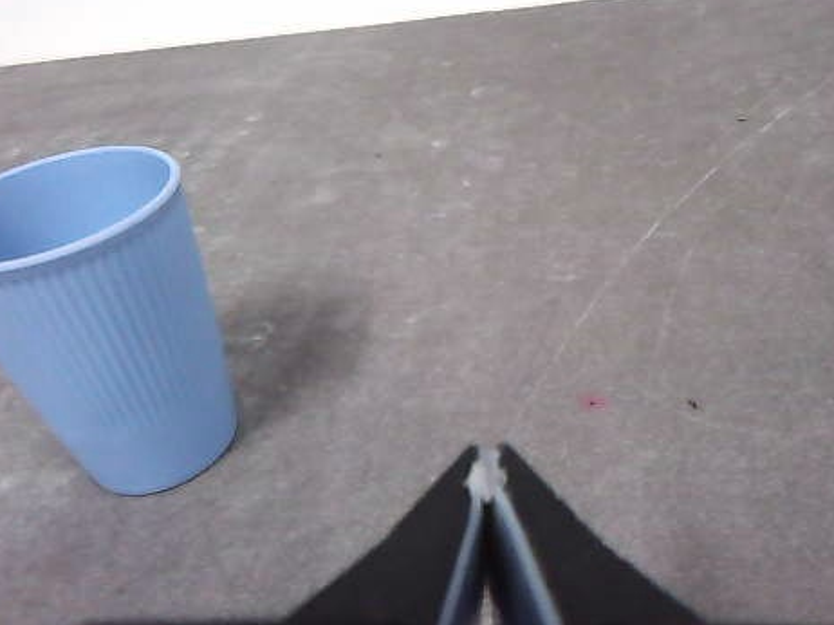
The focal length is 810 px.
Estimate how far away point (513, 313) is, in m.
0.356
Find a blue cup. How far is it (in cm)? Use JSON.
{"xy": [67, 261], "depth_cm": 23.3}
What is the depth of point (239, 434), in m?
0.317
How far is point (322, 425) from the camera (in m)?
0.315
